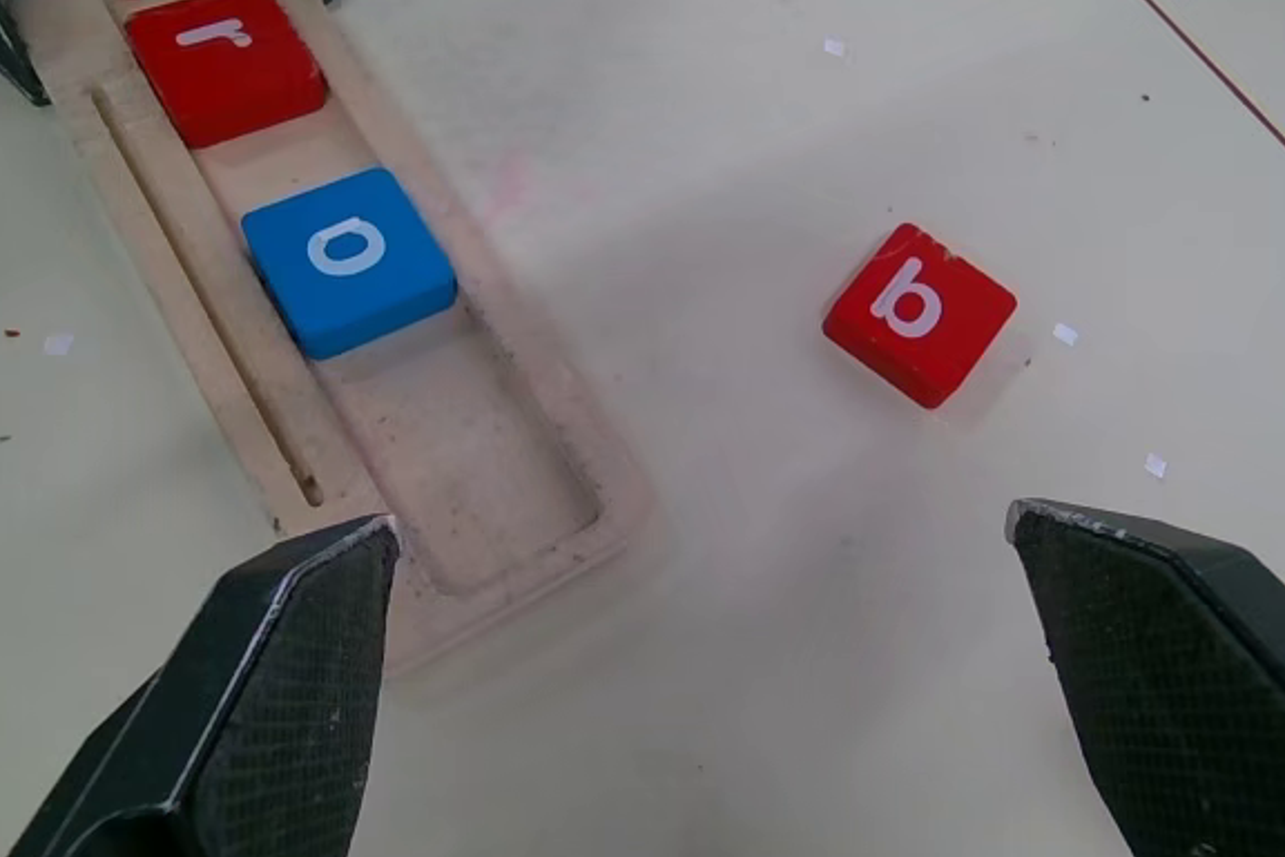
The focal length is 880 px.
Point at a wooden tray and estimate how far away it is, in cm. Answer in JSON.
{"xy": [456, 425], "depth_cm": 16.8}
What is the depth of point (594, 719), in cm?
15.1
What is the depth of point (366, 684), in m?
0.09
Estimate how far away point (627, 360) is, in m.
0.18
